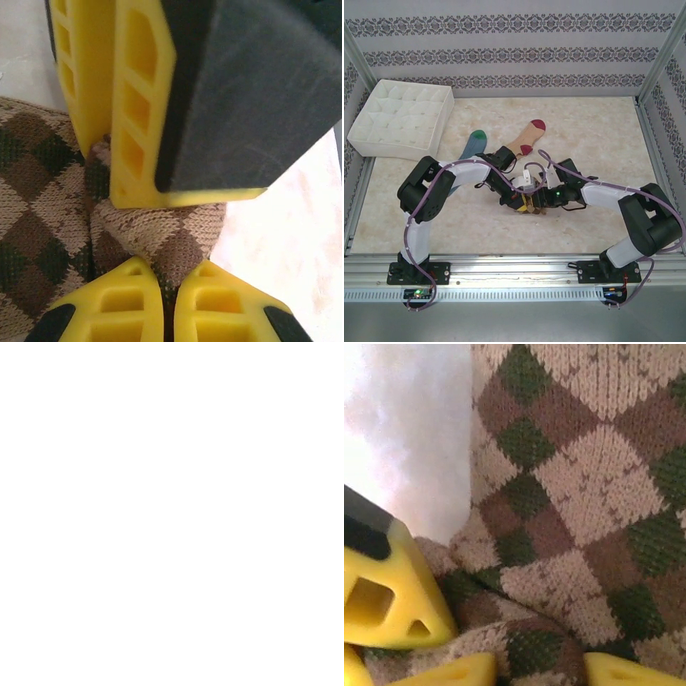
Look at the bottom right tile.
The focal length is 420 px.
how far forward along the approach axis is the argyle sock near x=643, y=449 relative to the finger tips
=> 1.3 cm
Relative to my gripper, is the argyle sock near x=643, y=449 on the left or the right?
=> right
